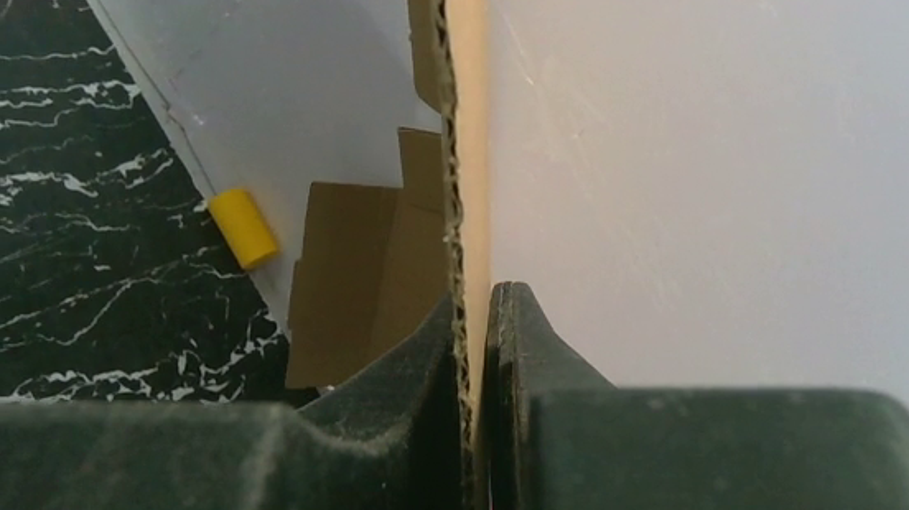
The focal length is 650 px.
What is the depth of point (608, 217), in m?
0.371
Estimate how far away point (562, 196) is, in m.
0.381
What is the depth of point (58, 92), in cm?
45.8
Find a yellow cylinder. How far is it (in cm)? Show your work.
Pixel: (233, 208)
Opposite edges: (224, 193), (263, 260)
Span in pixels = sqrt((263 - 224)**2 + (260 - 193)**2) = 78 px
Physical span ~ 5.9 cm
Depth = focal length * physical span / span in pixels = 650 * 5.9 / 78 = 49.2 cm
